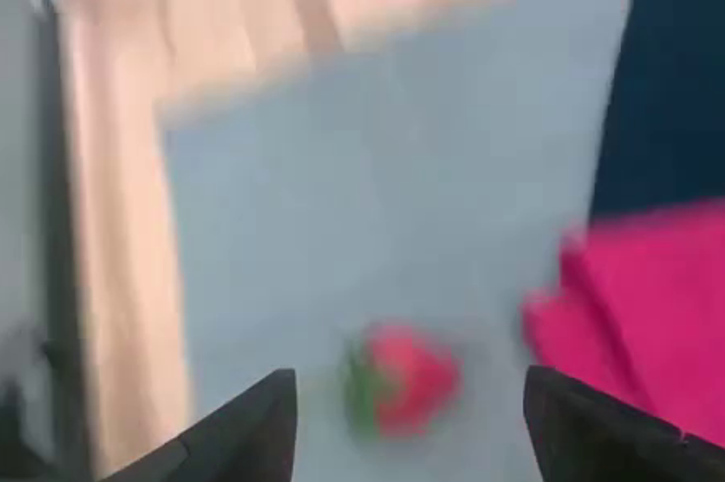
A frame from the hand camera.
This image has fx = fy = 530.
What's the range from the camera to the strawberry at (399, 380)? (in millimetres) 179 mm
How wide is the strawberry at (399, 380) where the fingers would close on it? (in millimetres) 40 mm
